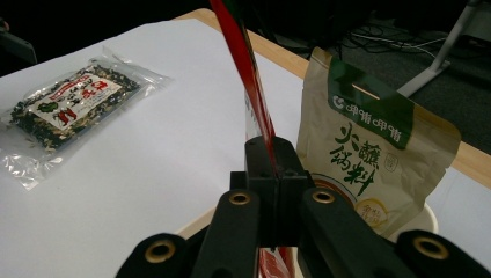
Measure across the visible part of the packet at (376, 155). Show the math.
Real span: about 12.4 cm
Edges: (301, 111), (432, 189)
Apparent span = sqrt((432 - 301)^2 + (189 - 111)^2) = 152 px
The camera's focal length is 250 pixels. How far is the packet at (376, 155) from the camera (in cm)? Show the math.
Depth = focal length * real span / apparent span = 250 * 12.4 / 152 = 20.4 cm
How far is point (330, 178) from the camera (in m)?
0.24
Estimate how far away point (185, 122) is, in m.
0.40
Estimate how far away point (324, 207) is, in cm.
6.7
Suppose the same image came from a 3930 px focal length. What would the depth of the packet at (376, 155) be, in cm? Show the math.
Depth = focal length * real span / apparent span = 3930 * 12.4 / 152 = 320.6 cm
